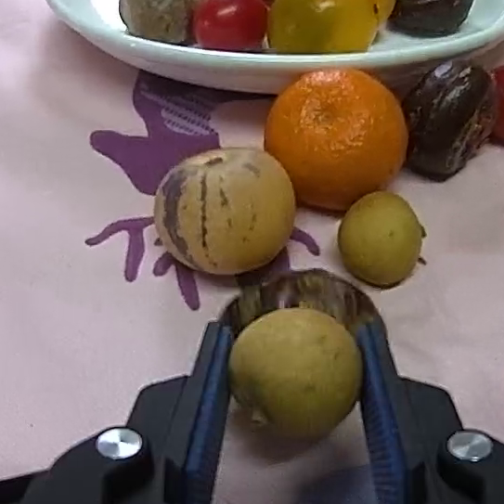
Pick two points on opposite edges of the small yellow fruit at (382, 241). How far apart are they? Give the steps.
Physical span: about 2.7 cm
Endpoints: (349, 208), (412, 272)
Span in pixels = sqrt((412 - 349)^2 + (272 - 208)^2) = 90 px
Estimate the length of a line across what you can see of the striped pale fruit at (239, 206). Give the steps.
Physical span: about 4.1 cm
Endpoints: (158, 234), (293, 189)
Span in pixels = sqrt((293 - 158)^2 + (234 - 189)^2) = 142 px
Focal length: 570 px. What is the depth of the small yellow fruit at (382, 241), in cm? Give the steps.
Distance from the camera = focal length * physical span / span in pixels = 570 * 2.7 / 90 = 17.1 cm
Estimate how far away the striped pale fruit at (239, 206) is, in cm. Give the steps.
Distance from the camera = focal length * physical span / span in pixels = 570 * 4.1 / 142 = 16.5 cm
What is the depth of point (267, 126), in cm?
18.1
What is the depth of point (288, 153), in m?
0.17
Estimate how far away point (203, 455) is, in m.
0.08
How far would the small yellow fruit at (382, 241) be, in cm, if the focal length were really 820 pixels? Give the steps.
Distance from the camera = focal length * physical span / span in pixels = 820 * 2.7 / 90 = 24.6 cm
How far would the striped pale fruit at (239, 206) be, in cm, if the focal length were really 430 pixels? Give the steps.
Distance from the camera = focal length * physical span / span in pixels = 430 * 4.1 / 142 = 12.4 cm
